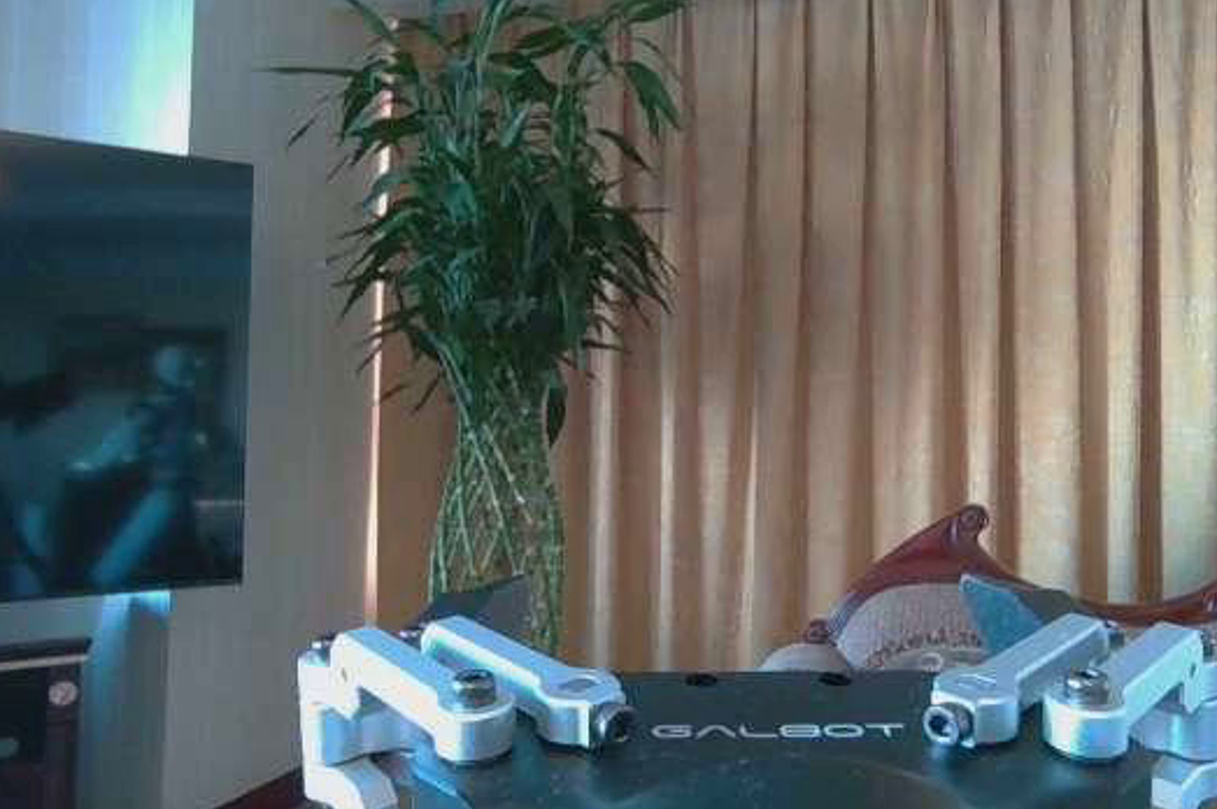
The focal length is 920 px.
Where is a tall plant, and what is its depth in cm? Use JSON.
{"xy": [508, 254], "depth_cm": 196.9}
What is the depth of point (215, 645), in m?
2.29
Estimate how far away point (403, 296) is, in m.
2.23
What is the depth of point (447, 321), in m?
2.01
